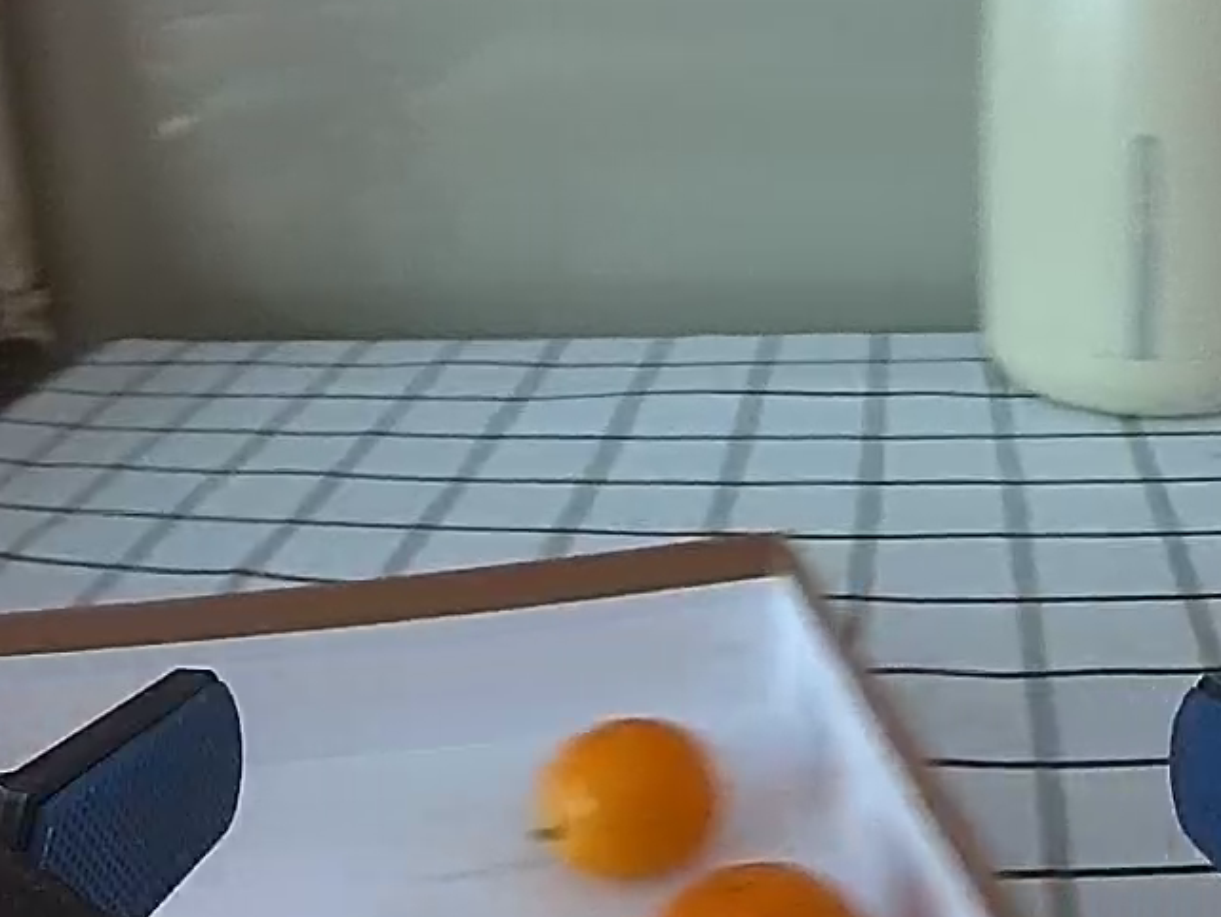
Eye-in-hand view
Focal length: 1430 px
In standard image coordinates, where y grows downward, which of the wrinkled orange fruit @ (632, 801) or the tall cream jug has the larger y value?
The wrinkled orange fruit
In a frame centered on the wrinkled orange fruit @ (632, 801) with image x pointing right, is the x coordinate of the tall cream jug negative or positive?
Positive
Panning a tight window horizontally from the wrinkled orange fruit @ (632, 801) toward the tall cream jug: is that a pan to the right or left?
Right
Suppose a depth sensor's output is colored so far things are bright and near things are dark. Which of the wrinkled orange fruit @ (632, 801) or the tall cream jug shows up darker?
The wrinkled orange fruit
